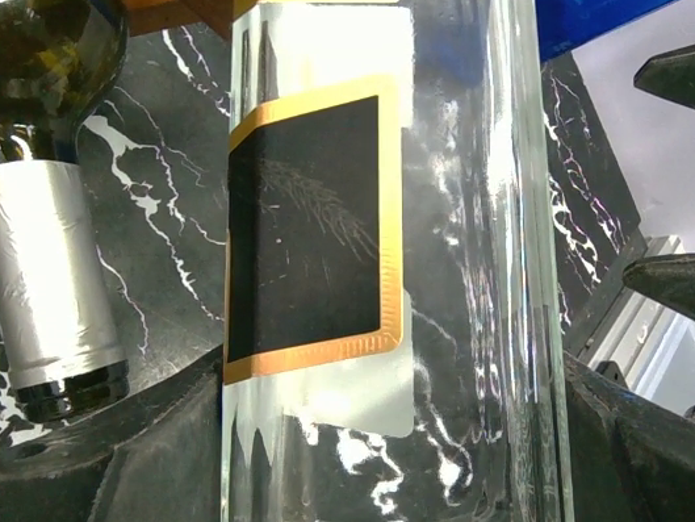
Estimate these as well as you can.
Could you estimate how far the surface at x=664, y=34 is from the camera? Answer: In this image, the depth of the surface at x=664, y=34 is roughly 18.3 in.
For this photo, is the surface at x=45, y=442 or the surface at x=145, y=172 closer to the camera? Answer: Between the surface at x=45, y=442 and the surface at x=145, y=172, the lens is nearest to the surface at x=45, y=442.
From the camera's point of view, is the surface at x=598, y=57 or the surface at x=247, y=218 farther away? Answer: Seen from the camera, of the surface at x=247, y=218 and the surface at x=598, y=57 the further one is the surface at x=598, y=57.
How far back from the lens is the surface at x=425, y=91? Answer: Relative to the camera, the surface at x=425, y=91 sits at a depth of 4.2 in.
